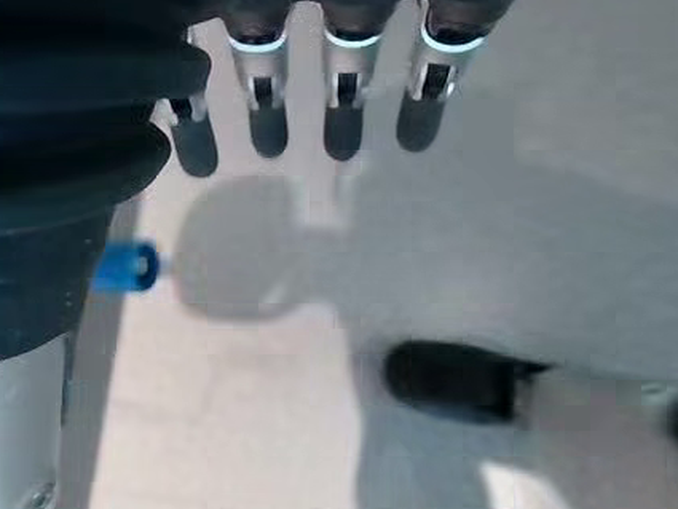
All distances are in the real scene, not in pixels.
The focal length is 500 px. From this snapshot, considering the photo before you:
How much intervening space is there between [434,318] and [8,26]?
1.528ft

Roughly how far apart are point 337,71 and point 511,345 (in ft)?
1.233

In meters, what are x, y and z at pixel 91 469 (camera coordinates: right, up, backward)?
(-0.245, -0.214, -0.480)

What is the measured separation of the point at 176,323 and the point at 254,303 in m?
0.084

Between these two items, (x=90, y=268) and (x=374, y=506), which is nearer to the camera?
(x=90, y=268)

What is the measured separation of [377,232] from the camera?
0.500 m

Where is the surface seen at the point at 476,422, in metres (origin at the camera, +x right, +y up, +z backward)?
(0.120, -0.148, -0.463)

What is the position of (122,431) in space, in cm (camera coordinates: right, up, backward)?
(-21.6, -17.7, -48.4)

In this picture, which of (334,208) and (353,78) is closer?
(353,78)

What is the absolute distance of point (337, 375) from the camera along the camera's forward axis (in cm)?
48.3

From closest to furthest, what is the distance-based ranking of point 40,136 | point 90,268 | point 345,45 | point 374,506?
point 40,136 → point 90,268 → point 345,45 → point 374,506

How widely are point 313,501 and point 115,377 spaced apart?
0.229 meters

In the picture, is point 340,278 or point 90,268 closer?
point 90,268

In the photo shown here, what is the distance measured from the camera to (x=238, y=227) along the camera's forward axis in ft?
1.674

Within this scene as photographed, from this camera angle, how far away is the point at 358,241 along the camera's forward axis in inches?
19.67

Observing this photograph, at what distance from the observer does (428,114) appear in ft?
0.722

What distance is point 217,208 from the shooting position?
1.692 ft

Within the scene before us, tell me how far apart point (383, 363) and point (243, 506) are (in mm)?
187

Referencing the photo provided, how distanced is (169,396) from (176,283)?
113 mm

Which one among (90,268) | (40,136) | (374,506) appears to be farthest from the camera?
(374,506)

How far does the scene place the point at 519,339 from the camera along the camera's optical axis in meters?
0.478

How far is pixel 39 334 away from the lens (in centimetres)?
7.1

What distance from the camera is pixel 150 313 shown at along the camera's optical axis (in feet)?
1.649
